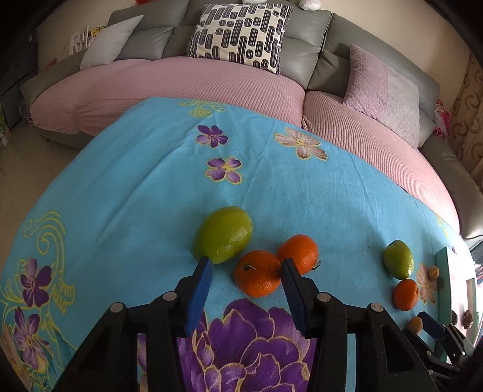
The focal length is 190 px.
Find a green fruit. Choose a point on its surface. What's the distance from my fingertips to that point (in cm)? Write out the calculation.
Where the fingertips would meet: at (244, 260), depth ≈ 13.1 cm
Green fruit: at (223, 234), depth ≈ 13.0 cm
Ahead = object depth - fingertip depth = 13.0 - 13.1 = -0.1 cm
Right of the fingertips ≈ -1.5 cm
Down from the fingertips ≈ -1.9 cm
Straight-line distance = √(ahead² + right² + down²) = √((-0.1)² + (-1.5)² + (-1.9)²) = 2.4 cm
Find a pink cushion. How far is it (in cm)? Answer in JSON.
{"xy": [344, 127], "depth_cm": 37.9}
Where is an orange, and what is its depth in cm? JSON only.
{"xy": [257, 271], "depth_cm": 12.1}
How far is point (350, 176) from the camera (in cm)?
25.0
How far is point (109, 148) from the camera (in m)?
0.177
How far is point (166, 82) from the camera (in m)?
0.357
